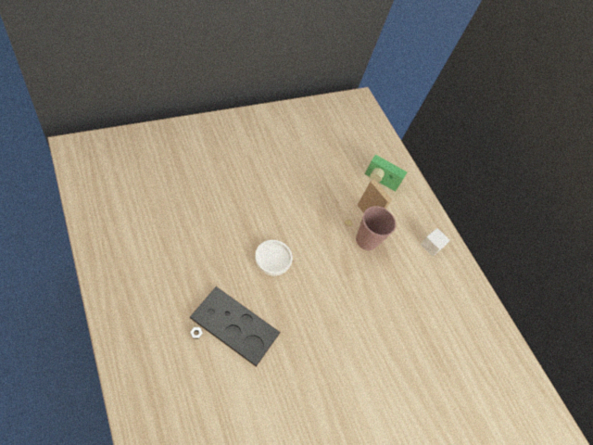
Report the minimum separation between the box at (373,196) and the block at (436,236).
approx. 4.5 inches

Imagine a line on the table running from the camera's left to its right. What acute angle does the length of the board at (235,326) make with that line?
approx. 33 deg

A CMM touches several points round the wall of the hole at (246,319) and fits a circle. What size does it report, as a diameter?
approx. 1.0 inches

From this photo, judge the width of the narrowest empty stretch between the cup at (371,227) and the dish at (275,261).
approx. 6.3 inches

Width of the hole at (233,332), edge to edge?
approx. 1.3 inches

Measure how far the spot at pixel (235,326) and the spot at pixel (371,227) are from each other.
approx. 15.4 inches

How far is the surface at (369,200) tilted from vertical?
approx. 0 deg

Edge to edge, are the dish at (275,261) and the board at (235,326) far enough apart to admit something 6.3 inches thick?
no

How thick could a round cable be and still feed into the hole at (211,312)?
approx. 0.5 inches

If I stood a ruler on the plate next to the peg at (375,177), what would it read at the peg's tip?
approx. 0.8 inches

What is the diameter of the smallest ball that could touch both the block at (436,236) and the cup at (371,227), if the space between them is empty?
approx. 3.9 inches

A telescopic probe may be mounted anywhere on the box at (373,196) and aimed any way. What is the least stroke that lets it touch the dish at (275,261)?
approx. 8.7 inches

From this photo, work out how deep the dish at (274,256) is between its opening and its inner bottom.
approx. 0.5 inches

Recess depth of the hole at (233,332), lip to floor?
approx. 0.3 inches

